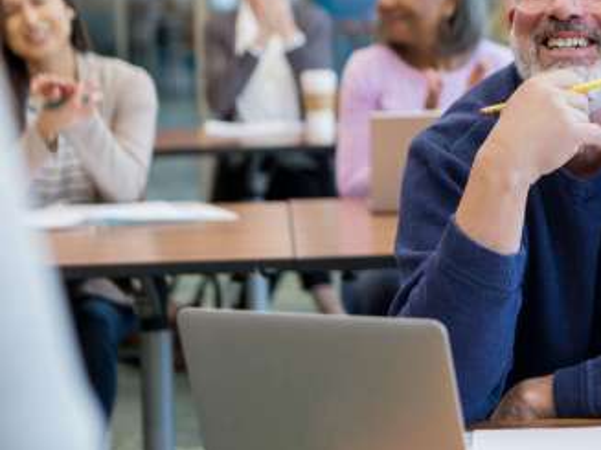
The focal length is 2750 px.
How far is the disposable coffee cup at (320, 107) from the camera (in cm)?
872.7
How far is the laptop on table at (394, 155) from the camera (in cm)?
572.1
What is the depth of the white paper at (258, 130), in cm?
909.1
